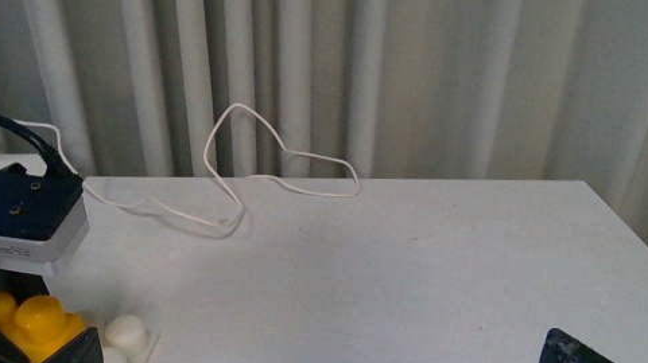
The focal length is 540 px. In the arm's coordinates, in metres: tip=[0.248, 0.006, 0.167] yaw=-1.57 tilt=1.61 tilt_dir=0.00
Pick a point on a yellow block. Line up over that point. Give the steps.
Yellow block: at (38, 320)
Spot straight below the gripper: below the picture
Error right in the picture ~ -0.140 m
Error up in the picture ~ 0.161 m
Picture right, in the arm's axes = (cos(yaw), sin(yaw)) = (cos(-1.57), sin(-1.57)) = (0.001, -1.000)
Picture up, in the arm's axes = (-sin(yaw), cos(yaw)) = (1.000, 0.001)
Move = error right * picture right + error up * picture up = -0.140 * (0.001, -1.000) + 0.161 * (1.000, 0.001) = (0.161, 0.140) m
New position = tip + move = (0.248, 0.006) + (0.161, 0.140) = (0.409, 0.146) m
Length of the move = sqrt(0.161**2 + 0.140**2) = 0.213 m
Lined up already (within 0.02 m)? 0.213 >= 0.02, so no
